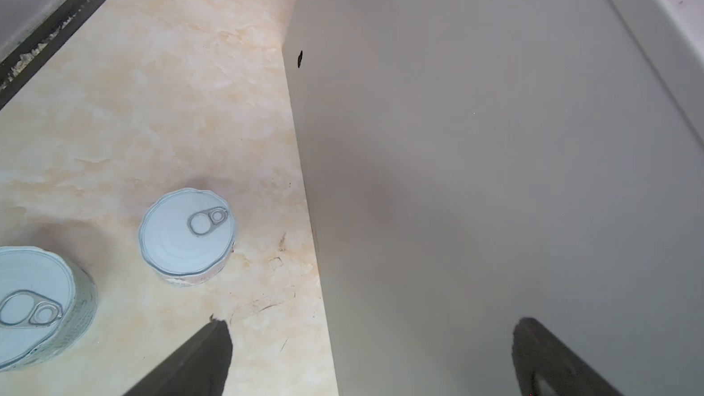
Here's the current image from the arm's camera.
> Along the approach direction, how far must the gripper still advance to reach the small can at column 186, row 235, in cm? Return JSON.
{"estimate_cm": 14.8}
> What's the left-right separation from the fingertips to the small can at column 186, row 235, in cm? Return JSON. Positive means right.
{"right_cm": -15.6}
